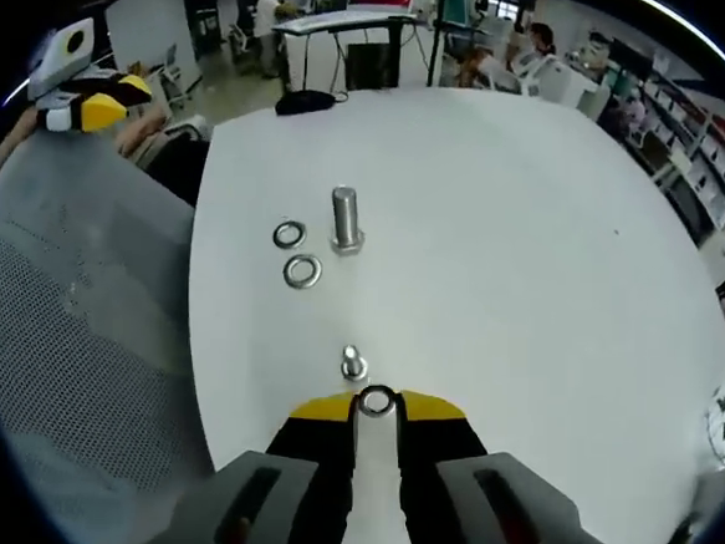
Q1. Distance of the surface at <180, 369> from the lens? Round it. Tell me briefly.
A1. Depth: 21 cm.

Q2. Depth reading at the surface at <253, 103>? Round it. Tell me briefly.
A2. 233 cm, roughly.

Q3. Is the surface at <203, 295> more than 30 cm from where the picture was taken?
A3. No

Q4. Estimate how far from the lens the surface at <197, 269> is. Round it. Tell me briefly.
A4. About 25 cm.

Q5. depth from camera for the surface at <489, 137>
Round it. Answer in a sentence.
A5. It's roughly 39 cm from the lens.

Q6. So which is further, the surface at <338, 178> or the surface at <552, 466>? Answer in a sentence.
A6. The surface at <338, 178> is the more distant one.

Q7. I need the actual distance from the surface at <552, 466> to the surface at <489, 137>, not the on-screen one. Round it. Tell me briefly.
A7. roughly 49 cm

